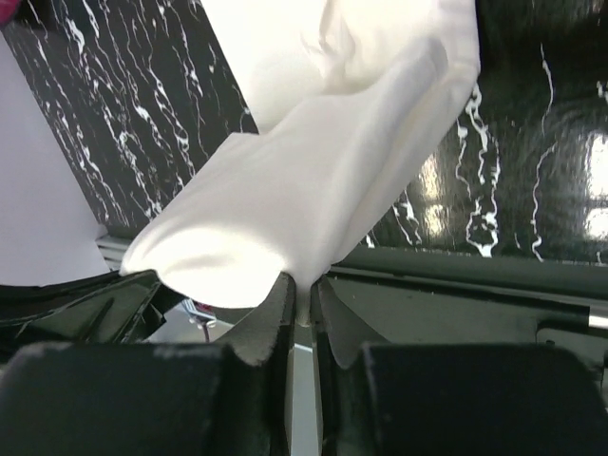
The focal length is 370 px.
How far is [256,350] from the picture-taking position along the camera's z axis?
74 millimetres

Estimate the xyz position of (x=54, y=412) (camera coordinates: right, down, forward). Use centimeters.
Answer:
(-2.1, 1.5, 3.1)

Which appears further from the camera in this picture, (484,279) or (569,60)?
(484,279)

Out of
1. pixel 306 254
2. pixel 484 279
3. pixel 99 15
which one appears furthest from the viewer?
pixel 99 15

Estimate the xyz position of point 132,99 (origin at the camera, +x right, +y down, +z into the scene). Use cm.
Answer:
(-23.0, -17.4, 48.4)

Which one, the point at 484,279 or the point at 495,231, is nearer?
the point at 495,231

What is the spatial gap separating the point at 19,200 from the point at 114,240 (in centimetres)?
17.5

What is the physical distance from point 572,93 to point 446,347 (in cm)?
25.4

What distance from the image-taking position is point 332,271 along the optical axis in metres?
0.417

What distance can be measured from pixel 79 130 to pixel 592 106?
2.227ft

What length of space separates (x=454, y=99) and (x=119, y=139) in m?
0.500

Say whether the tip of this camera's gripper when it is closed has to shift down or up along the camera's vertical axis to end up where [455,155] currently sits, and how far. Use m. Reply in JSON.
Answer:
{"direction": "up", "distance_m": 0.077}

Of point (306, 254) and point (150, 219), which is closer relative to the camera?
point (306, 254)

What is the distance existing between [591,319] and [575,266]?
0.045 meters

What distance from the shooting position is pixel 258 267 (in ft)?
0.503

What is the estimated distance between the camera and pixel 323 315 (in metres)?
0.097

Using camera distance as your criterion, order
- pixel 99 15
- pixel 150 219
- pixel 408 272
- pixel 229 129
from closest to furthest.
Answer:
pixel 408 272, pixel 229 129, pixel 99 15, pixel 150 219

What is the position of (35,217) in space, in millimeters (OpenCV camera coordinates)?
(-522, -29, 705)

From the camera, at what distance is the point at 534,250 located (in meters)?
0.275

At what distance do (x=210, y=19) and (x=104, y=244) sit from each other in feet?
1.933

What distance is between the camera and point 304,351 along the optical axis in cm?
51.1

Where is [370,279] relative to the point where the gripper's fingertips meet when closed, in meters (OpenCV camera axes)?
(0.066, 0.030, 0.237)

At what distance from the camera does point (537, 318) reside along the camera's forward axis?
0.972 ft

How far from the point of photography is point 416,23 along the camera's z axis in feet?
0.805

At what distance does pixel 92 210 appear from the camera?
28.79 inches

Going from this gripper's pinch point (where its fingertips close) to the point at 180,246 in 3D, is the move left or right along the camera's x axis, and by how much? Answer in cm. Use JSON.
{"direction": "left", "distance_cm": 6.8}

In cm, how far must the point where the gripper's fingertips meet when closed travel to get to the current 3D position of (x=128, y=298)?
17.8
